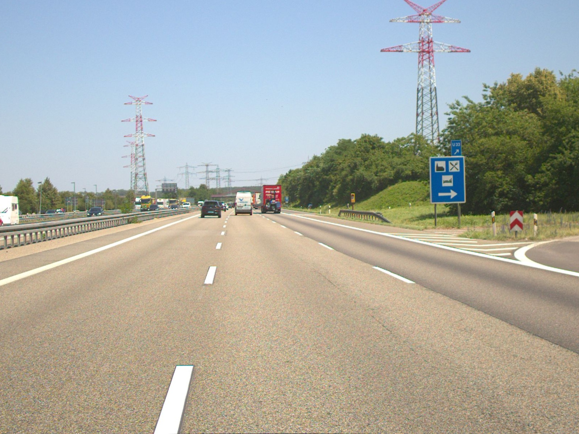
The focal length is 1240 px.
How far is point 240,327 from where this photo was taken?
14753mm

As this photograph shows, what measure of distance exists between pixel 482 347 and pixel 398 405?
12.7 ft

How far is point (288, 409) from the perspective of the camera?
907cm

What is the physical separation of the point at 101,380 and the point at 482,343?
4.76 meters

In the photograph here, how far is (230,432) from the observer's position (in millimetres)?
8084

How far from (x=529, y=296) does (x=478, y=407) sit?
36.1ft

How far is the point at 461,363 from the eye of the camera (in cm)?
1175

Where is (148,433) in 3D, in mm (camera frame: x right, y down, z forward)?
(-917, 1403, 8077)

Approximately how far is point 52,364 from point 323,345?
9.89 feet

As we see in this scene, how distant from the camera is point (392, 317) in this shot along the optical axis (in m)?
16.1

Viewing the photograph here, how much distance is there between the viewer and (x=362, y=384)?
34.0 feet

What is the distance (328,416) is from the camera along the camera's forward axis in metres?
8.83

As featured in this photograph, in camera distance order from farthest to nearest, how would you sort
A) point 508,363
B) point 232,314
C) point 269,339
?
point 232,314 → point 269,339 → point 508,363

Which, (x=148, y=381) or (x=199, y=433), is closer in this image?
(x=199, y=433)

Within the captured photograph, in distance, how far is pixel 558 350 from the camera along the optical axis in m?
12.8

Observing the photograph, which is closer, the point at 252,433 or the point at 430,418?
the point at 252,433

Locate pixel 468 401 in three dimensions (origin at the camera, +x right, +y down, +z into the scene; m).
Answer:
(1.37, 1.41, 9.56)

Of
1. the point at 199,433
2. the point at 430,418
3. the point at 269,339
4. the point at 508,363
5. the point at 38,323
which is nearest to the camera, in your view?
the point at 199,433

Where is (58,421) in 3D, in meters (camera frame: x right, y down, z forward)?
(-1.56, 1.37, 8.34)

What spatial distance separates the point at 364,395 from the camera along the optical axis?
9.73 m

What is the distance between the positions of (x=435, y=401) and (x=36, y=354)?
431 centimetres

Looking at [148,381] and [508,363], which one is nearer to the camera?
[148,381]

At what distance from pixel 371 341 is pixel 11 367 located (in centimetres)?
409
